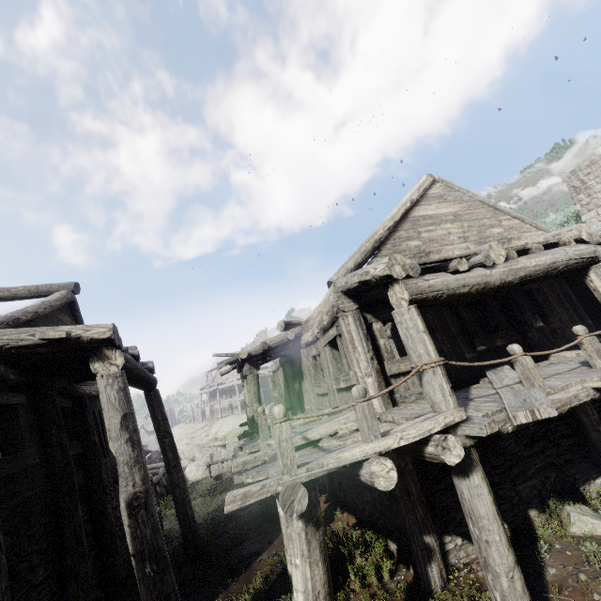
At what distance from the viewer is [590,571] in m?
4.72

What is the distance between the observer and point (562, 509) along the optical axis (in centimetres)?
602

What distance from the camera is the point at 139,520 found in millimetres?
4547

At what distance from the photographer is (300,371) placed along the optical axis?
12.2m

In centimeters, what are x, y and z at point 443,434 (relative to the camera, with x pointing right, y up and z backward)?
(192, -179, -402)

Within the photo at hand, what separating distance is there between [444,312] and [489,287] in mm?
2294

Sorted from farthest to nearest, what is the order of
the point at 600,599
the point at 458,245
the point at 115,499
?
the point at 115,499 → the point at 458,245 → the point at 600,599

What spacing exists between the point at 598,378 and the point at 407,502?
12.1 ft

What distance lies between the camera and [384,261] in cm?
522

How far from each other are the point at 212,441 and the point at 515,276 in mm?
32076

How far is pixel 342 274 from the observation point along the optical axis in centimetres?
765

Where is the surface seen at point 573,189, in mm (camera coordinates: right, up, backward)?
(17007, 6938, -18734)

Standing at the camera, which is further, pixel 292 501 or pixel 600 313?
pixel 600 313

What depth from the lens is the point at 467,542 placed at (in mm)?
5680

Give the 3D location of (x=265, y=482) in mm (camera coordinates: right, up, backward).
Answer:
(-409, -2111, -3490)

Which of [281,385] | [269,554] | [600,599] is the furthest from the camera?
[281,385]

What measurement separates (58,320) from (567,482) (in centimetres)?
1367

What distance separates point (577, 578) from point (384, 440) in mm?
4239

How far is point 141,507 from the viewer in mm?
4617

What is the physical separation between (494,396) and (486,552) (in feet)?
7.43

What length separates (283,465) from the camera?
3.59 m

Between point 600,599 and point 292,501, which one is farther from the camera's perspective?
point 600,599

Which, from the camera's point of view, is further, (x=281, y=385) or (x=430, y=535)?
(x=281, y=385)
